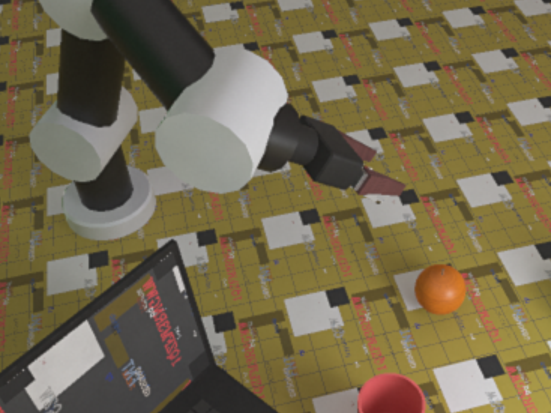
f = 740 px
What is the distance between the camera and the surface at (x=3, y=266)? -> 108.5 centimeters
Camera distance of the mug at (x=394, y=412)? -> 87.3 centimeters
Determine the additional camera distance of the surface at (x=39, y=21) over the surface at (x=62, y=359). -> 80.9 centimeters
